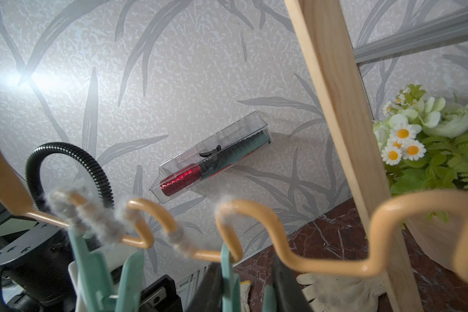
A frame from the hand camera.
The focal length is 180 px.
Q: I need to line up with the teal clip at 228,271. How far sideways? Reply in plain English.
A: With respect to the gripper tips, the lateral displacement of the teal clip at 228,271 is 0.4 in left.
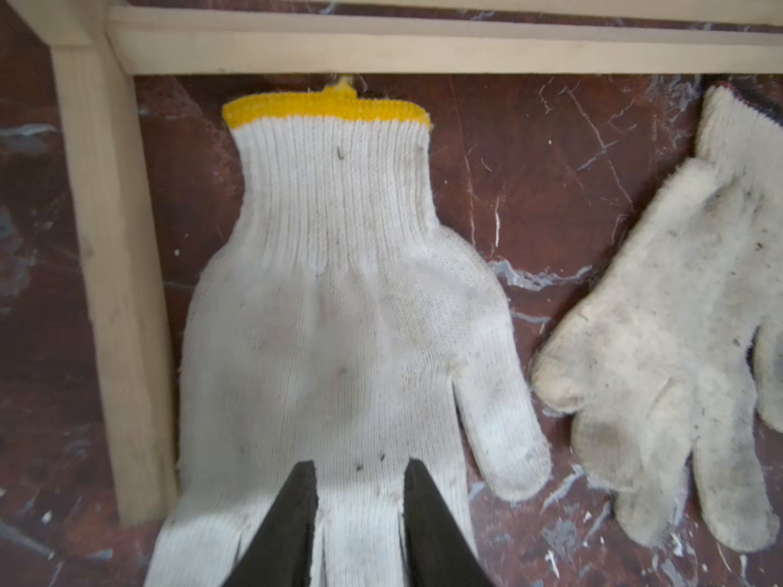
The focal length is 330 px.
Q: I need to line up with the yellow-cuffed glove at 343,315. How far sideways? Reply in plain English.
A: With respect to the gripper tips, the lateral displacement of the yellow-cuffed glove at 343,315 is 0.2 in left.
